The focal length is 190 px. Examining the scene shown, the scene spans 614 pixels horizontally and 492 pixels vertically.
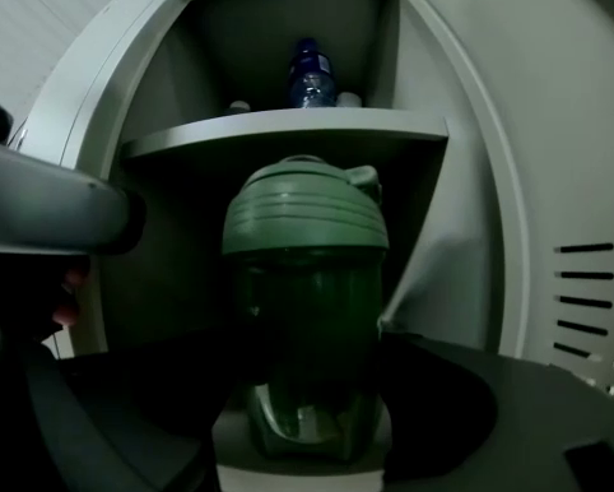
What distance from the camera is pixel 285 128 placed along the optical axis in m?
0.12

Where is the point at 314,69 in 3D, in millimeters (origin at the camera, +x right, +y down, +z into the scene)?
(9, -224, 191)

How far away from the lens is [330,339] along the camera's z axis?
0.270 feet

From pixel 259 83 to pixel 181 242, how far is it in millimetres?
328

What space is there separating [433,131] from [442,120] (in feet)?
0.06

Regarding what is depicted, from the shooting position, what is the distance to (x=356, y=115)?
12.1 cm

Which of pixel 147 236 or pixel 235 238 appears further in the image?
pixel 147 236

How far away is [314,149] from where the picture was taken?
0.15 metres

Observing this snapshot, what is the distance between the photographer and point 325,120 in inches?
4.77

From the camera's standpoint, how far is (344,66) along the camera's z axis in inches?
10.56

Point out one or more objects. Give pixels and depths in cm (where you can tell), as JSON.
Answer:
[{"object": "shelf", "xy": [279, 130], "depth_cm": 12.2}, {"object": "green jar", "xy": [307, 296], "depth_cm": 8.0}, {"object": "locker", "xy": [459, 233], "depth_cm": 12.1}, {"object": "water bottle", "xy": [310, 73]}]

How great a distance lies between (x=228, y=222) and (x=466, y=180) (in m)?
0.16

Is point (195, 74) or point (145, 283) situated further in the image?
point (195, 74)

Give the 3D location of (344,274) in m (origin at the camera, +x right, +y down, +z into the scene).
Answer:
(0.017, 0.013, 0.085)

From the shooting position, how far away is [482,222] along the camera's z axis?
99 mm

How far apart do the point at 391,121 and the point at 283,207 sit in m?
0.11

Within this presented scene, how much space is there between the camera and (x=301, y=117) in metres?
0.12
